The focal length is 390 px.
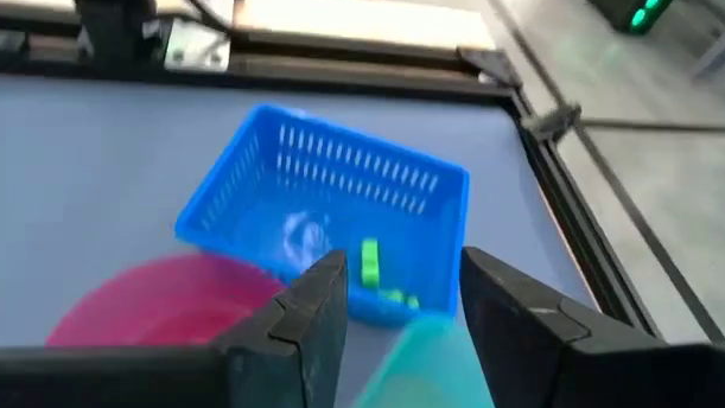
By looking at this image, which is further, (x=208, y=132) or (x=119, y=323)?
(x=208, y=132)

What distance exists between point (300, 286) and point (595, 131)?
2155 mm

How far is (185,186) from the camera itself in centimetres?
27.9

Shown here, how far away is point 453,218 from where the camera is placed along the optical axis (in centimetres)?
24.4

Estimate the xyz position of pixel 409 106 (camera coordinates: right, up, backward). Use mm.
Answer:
(47, 97, -380)

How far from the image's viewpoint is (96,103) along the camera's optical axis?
308 mm

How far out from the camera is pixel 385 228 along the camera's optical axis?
289mm

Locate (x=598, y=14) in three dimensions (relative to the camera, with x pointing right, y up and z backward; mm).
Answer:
(1682, 1348, -2719)

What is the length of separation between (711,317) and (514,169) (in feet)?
4.92

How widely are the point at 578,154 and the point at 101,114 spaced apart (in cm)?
187.2

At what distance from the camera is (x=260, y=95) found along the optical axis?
34.9cm

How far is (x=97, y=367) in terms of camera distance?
35 millimetres

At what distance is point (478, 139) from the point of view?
1.216 ft

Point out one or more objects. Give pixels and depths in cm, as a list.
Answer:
- slatted blue plastic basket [325, 214]: 28.7 cm

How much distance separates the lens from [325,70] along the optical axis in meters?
0.37

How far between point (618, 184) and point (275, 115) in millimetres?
1819

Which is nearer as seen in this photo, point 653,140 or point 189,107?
point 189,107
